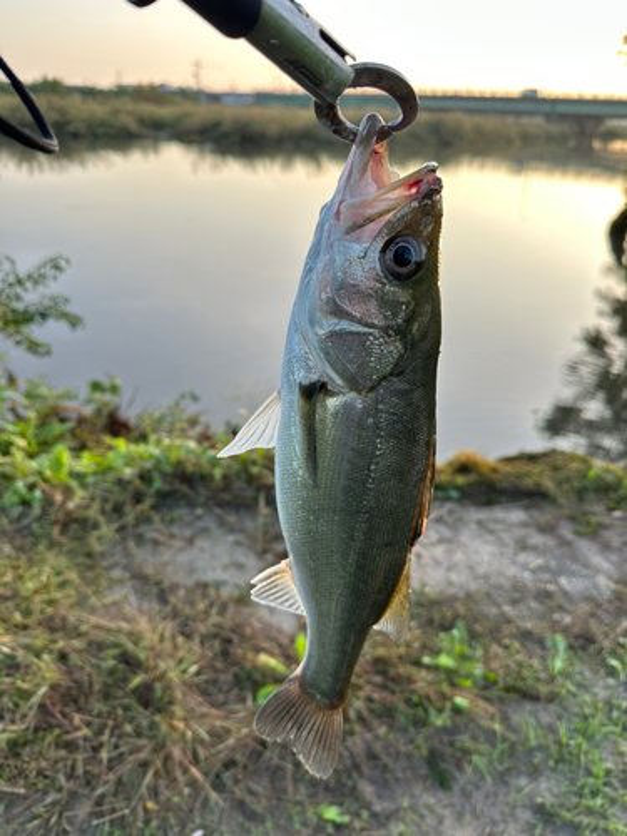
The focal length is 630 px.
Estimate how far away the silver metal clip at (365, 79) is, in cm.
23.0
